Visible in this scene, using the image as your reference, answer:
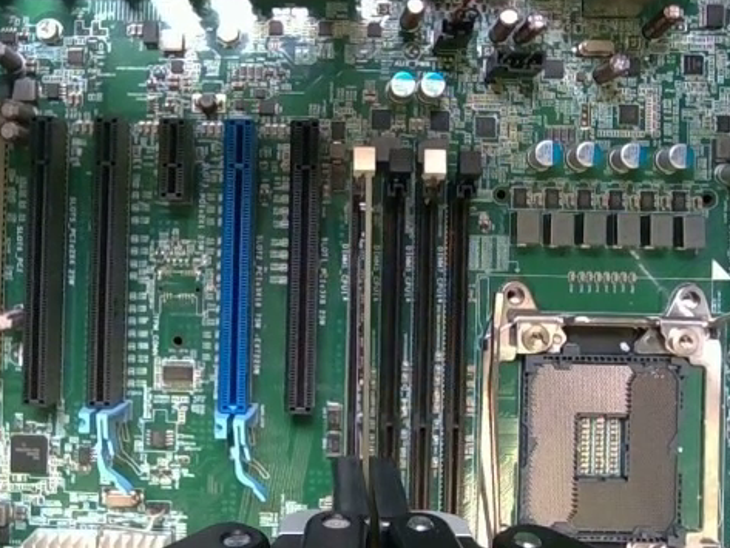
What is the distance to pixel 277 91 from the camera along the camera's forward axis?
0.194 metres

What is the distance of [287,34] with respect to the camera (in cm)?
19.4

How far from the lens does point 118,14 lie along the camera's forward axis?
0.623 feet

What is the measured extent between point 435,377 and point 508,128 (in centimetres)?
8.4

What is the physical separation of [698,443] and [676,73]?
0.396 ft

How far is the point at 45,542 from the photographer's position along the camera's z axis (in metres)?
0.184

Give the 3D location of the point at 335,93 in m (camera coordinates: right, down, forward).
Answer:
(-0.010, -0.059, 0.196)

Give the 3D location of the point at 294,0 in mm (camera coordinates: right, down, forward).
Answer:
(-23, -90, 194)

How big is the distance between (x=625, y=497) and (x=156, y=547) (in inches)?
5.92

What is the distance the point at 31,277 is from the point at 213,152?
0.228ft

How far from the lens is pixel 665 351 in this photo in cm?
20.3

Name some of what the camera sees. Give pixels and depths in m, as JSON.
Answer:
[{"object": "ram", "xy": [361, 335], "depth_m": 0.196}, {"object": "open CPU socket", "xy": [605, 436], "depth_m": 0.202}]

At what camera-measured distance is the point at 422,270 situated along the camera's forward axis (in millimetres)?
197

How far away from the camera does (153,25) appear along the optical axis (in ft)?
0.624

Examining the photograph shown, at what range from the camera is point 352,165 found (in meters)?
0.196
